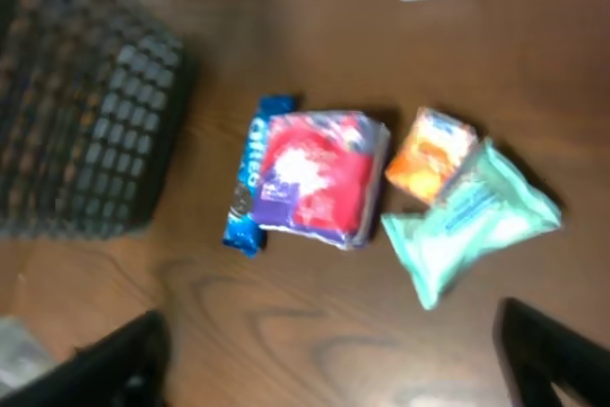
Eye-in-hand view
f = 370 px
[request] How far across, left or right, is the green packet located at 490,213 from the jaws, in centimetres?
[reply] 12 centimetres to the right, roughly.
[request] Let me know the depth of the green packet located at 490,213. Give it in centimetres.
[reply] Somewhere near 27 centimetres.
